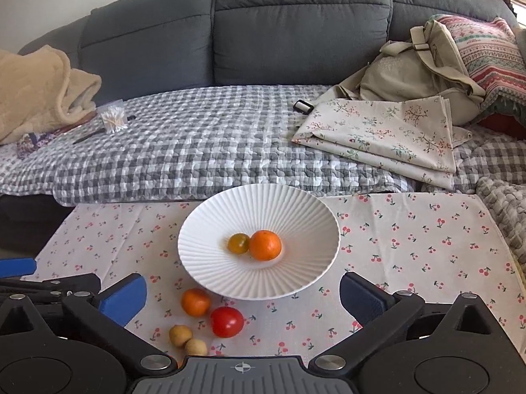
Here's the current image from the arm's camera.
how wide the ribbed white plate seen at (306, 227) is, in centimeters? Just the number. 21.3
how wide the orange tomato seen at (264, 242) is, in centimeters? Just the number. 4.2
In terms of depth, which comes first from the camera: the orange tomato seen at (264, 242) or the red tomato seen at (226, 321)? red tomato
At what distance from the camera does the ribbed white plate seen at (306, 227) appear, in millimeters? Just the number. 416
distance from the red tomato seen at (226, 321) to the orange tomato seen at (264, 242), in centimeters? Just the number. 11.8
